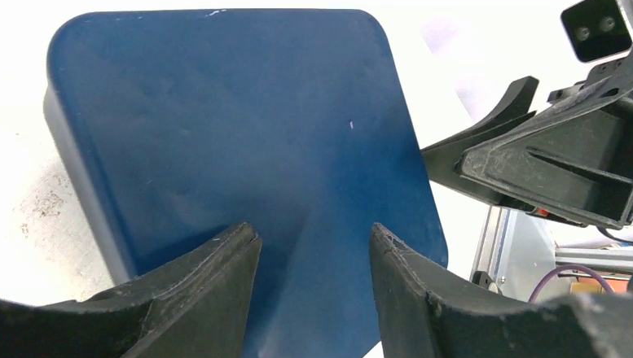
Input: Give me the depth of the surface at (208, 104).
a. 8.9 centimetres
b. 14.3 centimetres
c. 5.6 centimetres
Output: b
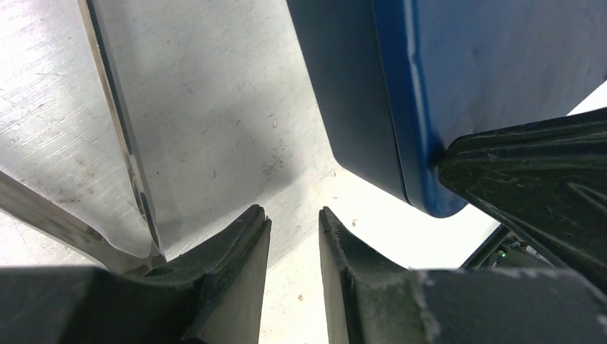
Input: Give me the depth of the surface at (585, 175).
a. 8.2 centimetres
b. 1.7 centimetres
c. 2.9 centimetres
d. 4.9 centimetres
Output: a
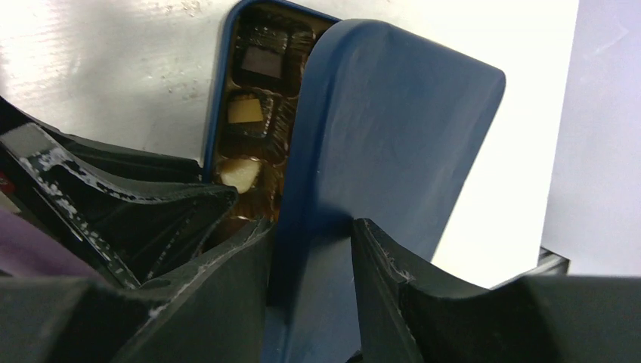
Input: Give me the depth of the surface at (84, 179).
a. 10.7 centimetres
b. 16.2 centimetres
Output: a
